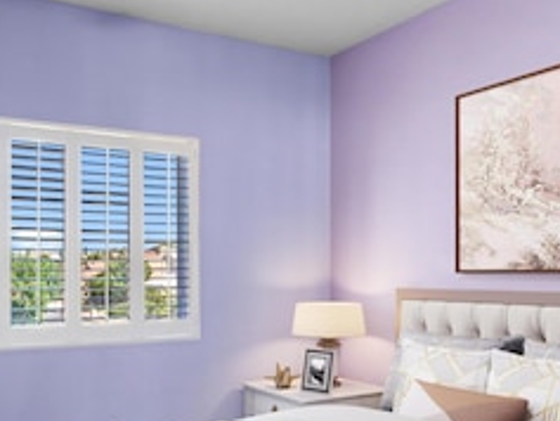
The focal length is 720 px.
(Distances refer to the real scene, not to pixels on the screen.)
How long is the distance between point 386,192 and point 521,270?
117 cm

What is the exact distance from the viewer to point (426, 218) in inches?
163

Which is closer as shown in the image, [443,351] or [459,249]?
[443,351]

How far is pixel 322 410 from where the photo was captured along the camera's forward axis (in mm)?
2923

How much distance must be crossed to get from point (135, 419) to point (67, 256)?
1.02 m

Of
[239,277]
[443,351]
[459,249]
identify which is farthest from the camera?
[239,277]

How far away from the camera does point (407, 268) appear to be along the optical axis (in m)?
4.25

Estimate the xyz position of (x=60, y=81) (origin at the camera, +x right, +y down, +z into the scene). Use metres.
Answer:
(-1.21, -0.69, 4.04)

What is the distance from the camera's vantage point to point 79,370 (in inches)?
156

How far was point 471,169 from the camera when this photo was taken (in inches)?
150

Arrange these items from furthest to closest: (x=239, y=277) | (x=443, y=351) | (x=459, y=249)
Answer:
1. (x=239, y=277)
2. (x=459, y=249)
3. (x=443, y=351)

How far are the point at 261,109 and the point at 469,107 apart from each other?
4.67ft

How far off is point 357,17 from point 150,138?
55.0 inches

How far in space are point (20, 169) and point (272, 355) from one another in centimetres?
193

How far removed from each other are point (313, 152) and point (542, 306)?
2057mm

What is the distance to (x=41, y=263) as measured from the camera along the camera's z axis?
3.96 metres

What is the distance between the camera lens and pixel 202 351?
4.38m

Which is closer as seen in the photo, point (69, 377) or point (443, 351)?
point (443, 351)

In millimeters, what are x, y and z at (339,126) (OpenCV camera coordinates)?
(394, -546, 4914)

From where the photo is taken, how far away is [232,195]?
4.58 metres

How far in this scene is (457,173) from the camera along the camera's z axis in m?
3.91

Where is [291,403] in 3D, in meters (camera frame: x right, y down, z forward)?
(0.06, 1.08, 3.94)
